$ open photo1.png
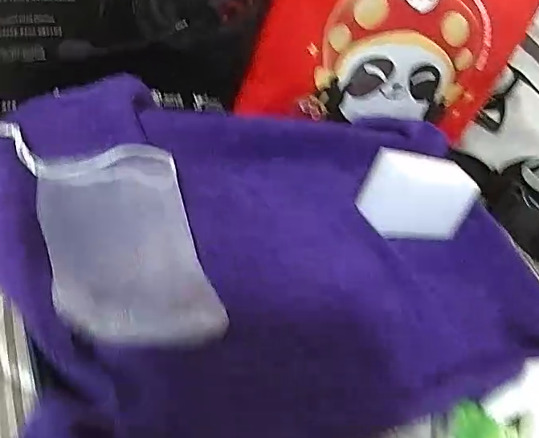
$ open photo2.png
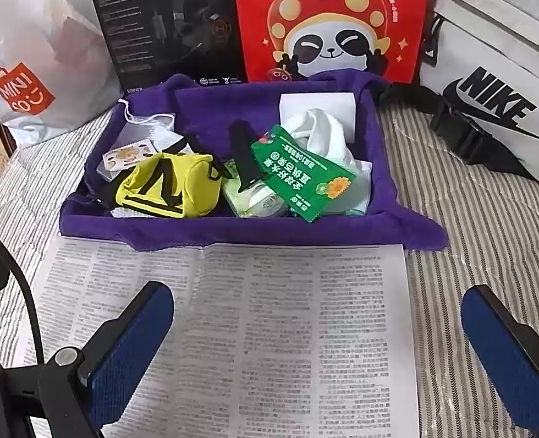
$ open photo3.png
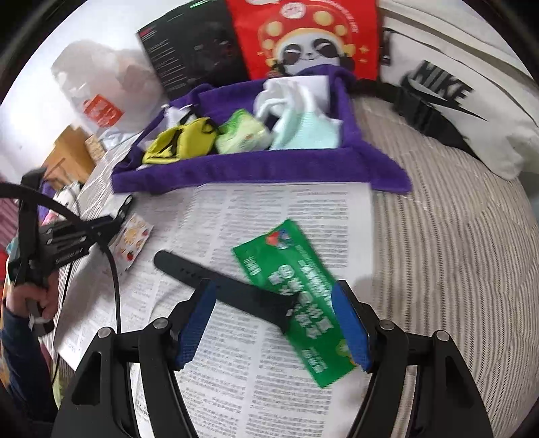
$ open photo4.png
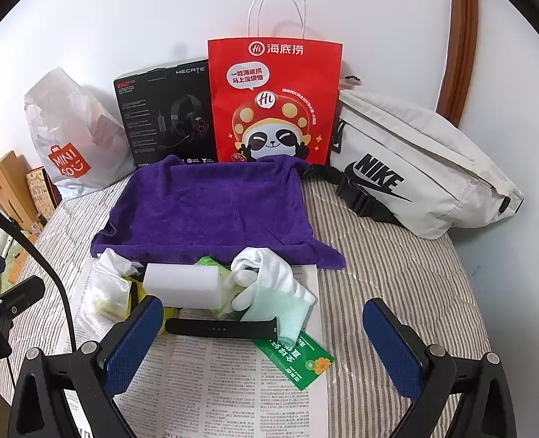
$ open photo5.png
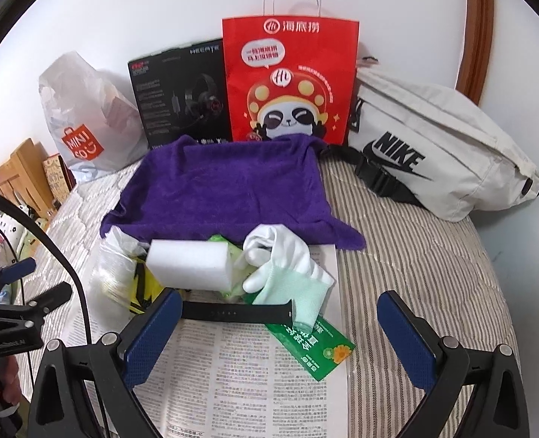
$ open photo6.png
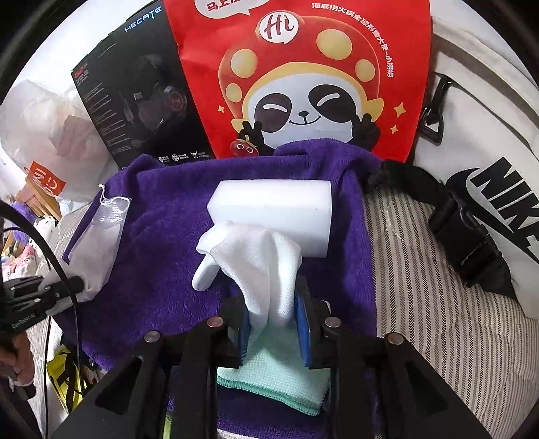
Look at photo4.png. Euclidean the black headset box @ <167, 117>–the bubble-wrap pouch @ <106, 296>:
354 mm.
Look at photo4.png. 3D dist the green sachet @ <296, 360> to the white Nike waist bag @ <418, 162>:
335 mm.
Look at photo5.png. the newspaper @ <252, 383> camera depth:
184 mm.
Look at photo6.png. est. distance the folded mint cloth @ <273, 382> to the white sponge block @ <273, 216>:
100 mm.
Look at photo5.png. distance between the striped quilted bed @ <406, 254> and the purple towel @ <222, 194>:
294 mm.
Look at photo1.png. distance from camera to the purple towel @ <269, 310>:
248 mm.
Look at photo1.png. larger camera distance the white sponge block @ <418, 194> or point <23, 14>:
The white sponge block @ <418, 194>.
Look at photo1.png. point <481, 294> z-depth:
335 mm.
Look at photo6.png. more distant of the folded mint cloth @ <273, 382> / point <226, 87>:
Point <226, 87>.
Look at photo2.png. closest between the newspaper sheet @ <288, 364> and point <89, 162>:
The newspaper sheet @ <288, 364>.
